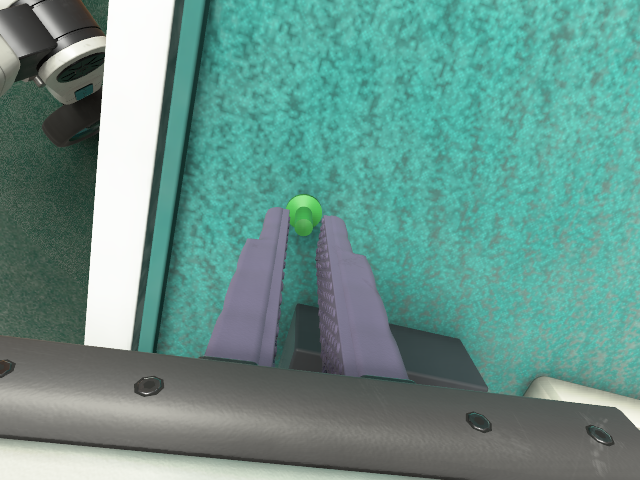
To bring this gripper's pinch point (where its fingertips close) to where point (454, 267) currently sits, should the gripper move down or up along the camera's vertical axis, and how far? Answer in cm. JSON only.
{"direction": "down", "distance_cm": 2.1}

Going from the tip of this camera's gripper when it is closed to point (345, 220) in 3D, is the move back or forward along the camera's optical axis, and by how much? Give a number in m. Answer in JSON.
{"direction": "forward", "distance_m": 0.041}

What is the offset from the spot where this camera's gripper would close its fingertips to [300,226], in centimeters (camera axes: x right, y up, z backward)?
(-0.2, 0.4, -1.1)

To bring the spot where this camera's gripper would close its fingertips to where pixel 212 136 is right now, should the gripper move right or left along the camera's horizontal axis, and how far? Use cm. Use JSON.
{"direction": "left", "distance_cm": 5.2}

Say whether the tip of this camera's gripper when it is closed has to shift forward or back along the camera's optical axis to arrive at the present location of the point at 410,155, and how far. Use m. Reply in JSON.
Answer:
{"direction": "forward", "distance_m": 0.027}

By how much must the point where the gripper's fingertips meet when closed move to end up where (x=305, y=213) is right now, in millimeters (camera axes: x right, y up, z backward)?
(0, 12, -19)

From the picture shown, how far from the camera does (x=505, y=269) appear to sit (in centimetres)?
26.6

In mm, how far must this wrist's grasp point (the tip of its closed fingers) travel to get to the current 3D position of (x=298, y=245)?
47

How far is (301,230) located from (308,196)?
0.028 meters

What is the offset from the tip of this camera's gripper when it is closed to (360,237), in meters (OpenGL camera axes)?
(0.034, -0.002, -0.046)

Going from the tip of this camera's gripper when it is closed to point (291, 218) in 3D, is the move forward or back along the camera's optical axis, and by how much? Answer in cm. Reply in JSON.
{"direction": "forward", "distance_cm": 3.5}

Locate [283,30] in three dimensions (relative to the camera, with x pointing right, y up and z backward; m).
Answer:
(-0.019, 0.108, -0.208)

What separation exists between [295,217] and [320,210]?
2.0 centimetres

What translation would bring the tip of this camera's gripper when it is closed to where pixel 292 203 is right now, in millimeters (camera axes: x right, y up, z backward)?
(-8, 18, -32)

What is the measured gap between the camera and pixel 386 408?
0.238 ft

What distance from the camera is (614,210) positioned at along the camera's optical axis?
0.830 feet

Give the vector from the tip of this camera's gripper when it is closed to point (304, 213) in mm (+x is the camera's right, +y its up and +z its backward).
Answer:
(0, 12, -19)

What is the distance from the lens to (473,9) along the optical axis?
20.8 cm

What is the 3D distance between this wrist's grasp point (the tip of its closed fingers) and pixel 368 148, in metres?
0.066
